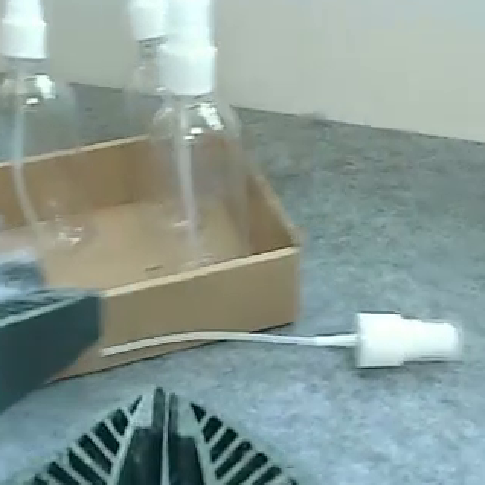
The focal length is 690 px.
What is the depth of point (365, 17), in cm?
44.5
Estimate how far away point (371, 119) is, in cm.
48.1
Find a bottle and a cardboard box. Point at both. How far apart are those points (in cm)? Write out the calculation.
Bottle: pixel (202, 174), depth ≈ 30.2 cm
Cardboard box: pixel (241, 295), depth ≈ 29.6 cm
Difference in the image plane ≈ 5.6 cm
Depth difference = 30.2 − 29.6 = 0.6 cm
Total distance = √(difference in the image plane² + depth difference²) = √(5.6² + 0.6²) = 5.6 cm
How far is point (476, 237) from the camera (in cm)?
35.9
